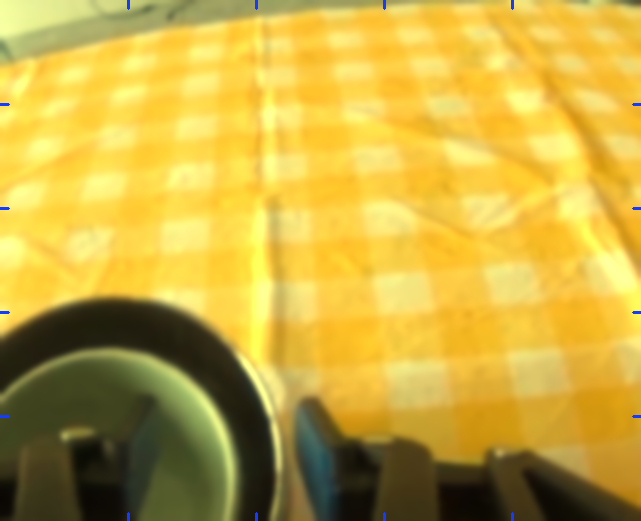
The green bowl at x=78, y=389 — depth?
165 millimeters
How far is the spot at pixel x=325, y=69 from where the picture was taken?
444 millimeters
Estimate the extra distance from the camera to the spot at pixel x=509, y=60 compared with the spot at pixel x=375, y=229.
113 millimeters
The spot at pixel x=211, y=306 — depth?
299 millimeters
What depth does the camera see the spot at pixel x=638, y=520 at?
67 millimeters
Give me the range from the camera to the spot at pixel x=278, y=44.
475 millimeters
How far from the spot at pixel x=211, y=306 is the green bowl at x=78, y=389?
136 millimeters
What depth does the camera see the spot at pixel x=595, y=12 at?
506 millimeters
